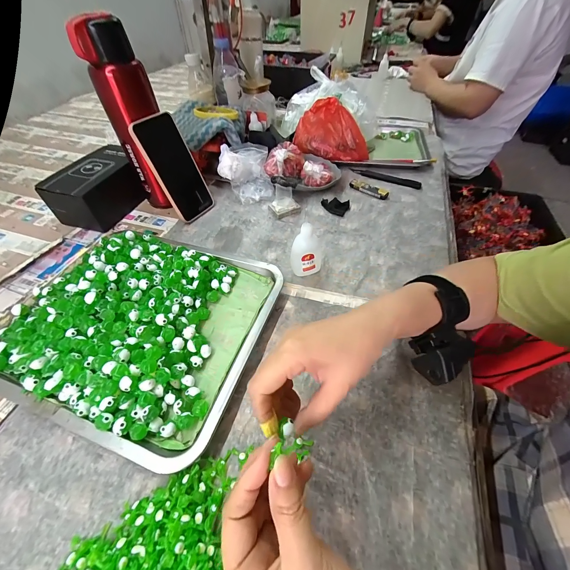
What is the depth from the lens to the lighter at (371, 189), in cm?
53.1
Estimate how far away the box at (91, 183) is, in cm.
49.6
